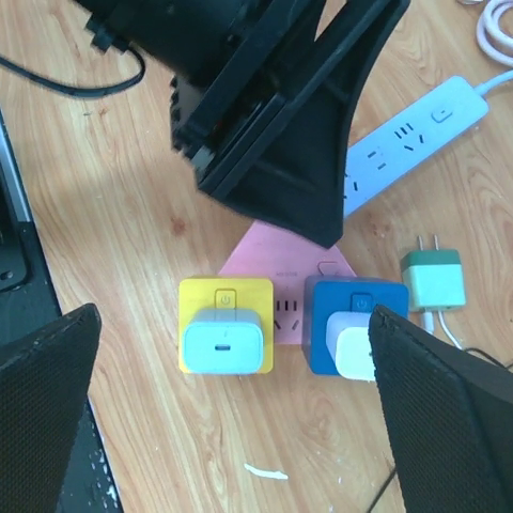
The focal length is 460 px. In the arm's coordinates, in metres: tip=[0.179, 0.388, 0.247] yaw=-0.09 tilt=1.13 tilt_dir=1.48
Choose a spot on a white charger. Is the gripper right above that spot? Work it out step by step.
White charger: pixel (348, 323)
Where the gripper would land: (242, 338)
Offset right in the image ≈ 0.057 m
Offset up in the image ≈ 0.008 m
Image right, in the arm's axes = (cos(yaw), sin(yaw)) = (cos(-0.09), sin(-0.09)) = (0.996, -0.090)
Image up, in the arm's axes = (-sin(yaw), cos(yaw)) = (0.090, 0.996)
Move = offset right × image right + offset up × image up = 0.057 × (0.996, -0.090) + 0.008 × (0.090, 0.996) = (0.057, 0.003) m
Target = tip + move = (0.179, 0.388) + (0.057, 0.003) = (0.236, 0.391) m
Distance to move = √(0.057² + 0.003²) = 0.057 m
Lined up (within 0.02 m)? 0.057 ≥ 0.02, so no
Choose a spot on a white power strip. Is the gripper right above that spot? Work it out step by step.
White power strip: pixel (418, 133)
Where the gripper would land: (242, 338)
Offset right in the image ≈ 0.143 m
Offset up in the image ≈ 0.176 m
Image right, in the arm's axes = (cos(yaw), sin(yaw)) = (cos(-0.09), sin(-0.09)) = (0.996, -0.090)
Image up, in the arm's axes = (-sin(yaw), cos(yaw)) = (0.090, 0.996)
Move = offset right × image right + offset up × image up = 0.143 × (0.996, -0.090) + 0.176 × (0.090, 0.996) = (0.158, 0.162) m
Target = tip + move = (0.179, 0.388) + (0.158, 0.162) = (0.337, 0.550) m
Distance to move = √(0.158² + 0.162²) = 0.226 m
Lined up (within 0.02 m)? 0.226 ≥ 0.02, so no
